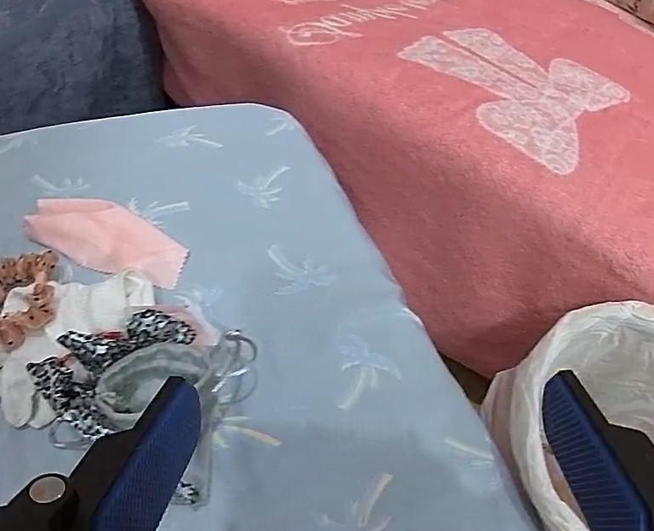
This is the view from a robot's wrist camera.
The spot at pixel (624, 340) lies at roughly 15 in from the camera.
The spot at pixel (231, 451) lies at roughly 11 in from the camera.
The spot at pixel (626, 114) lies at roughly 20 in from the camera.
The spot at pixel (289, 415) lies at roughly 12 in from the camera.
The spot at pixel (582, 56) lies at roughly 24 in from the camera.
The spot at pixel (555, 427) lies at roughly 4 in from the camera.
